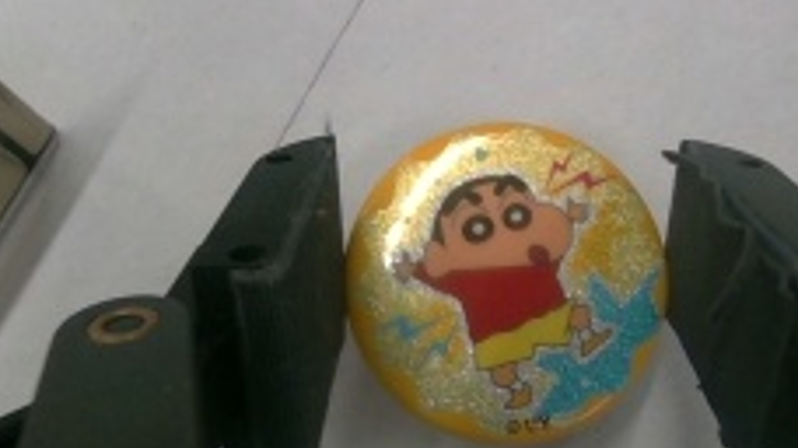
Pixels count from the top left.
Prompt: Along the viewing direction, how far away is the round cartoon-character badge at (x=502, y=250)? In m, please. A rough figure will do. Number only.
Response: 0.09

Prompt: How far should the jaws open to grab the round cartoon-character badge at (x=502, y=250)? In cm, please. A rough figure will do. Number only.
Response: 4

